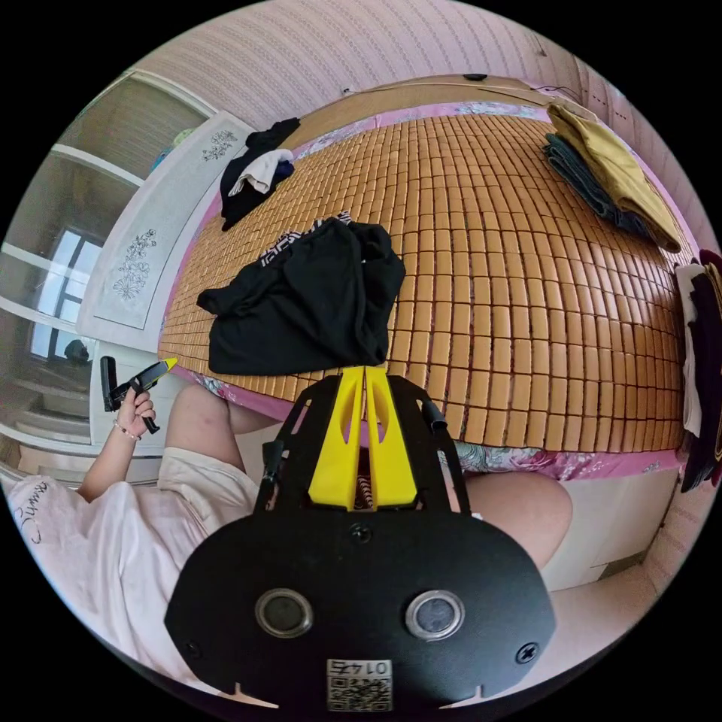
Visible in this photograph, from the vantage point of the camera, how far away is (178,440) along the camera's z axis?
359mm

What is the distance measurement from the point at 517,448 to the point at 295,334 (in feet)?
1.138

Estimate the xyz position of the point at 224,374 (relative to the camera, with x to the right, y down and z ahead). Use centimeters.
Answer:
(-31.5, 1.6, 42.4)

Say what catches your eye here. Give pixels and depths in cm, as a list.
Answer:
- bed (526, 316): 20.4 cm

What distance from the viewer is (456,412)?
0.225 metres

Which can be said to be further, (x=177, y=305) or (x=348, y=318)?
(x=177, y=305)

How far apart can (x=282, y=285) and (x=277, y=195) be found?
469 mm

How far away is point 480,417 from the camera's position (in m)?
0.213

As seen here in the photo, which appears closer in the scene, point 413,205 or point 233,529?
point 233,529

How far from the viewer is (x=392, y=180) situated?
329 mm

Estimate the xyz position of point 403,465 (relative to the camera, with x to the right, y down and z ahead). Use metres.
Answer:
(0.014, 0.033, 0.067)

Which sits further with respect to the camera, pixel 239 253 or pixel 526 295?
pixel 239 253

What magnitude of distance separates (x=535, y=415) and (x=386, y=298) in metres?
0.232

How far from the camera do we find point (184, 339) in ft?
1.961

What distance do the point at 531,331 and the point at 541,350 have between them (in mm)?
25

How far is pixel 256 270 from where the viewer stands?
14.06 inches

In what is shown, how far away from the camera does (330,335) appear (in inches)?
11.21

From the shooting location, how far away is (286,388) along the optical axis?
1.096ft
